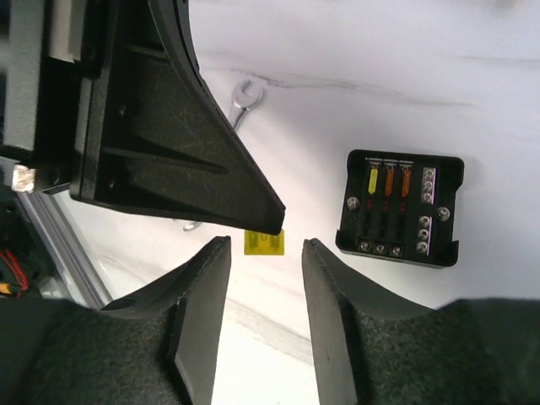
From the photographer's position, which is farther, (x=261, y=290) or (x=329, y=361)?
(x=261, y=290)

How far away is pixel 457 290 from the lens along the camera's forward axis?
257mm

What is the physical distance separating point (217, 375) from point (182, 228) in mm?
142

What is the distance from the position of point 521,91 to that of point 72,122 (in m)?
0.336

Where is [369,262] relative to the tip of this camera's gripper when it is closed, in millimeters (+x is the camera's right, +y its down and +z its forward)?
(88, 31, 132)

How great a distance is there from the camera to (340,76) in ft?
1.094

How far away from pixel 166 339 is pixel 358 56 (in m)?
0.342

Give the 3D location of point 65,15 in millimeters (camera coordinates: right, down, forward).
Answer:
(-65, -59, 102)

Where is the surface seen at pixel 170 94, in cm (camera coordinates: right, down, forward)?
(-4.0, -4.4, 13.1)

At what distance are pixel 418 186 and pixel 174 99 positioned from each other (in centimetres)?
20.3

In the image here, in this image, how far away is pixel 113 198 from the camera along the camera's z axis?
0.133m

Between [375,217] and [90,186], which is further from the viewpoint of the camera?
[375,217]

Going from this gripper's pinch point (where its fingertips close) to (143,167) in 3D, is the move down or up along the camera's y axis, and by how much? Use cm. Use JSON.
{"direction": "up", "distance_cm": 3.4}

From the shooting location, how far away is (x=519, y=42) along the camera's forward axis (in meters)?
0.293

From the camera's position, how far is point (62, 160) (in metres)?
0.122

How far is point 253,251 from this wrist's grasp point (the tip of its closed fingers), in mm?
8

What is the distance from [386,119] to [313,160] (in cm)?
7.8

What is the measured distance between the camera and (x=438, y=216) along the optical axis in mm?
256

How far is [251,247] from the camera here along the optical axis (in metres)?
0.154

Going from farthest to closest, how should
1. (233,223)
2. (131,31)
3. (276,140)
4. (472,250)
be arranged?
(276,140) > (472,250) > (233,223) > (131,31)

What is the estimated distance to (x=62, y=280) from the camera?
14.50 inches

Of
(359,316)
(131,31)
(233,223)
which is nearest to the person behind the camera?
(359,316)

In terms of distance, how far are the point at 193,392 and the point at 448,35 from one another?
36.3 centimetres

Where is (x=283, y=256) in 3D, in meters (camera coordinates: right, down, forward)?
(0.010, 0.047, 0.302)

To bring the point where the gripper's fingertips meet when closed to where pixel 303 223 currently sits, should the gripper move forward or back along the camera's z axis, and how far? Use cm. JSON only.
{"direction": "forward", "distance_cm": 15.6}

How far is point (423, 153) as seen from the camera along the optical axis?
0.291m

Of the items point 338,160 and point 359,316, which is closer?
point 359,316
